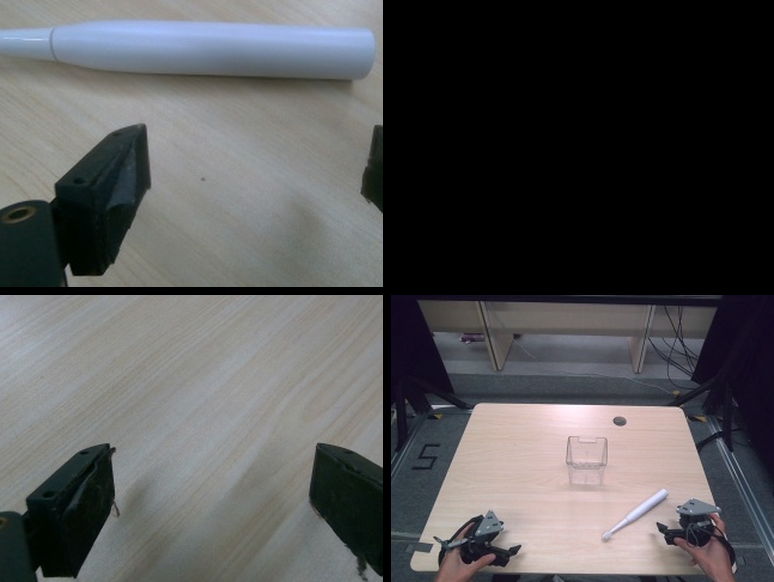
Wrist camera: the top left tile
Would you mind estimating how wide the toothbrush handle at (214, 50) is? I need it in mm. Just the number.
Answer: 24
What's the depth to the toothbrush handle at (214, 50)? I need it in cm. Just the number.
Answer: 13.9
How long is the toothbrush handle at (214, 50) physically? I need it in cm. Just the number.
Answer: 14.9
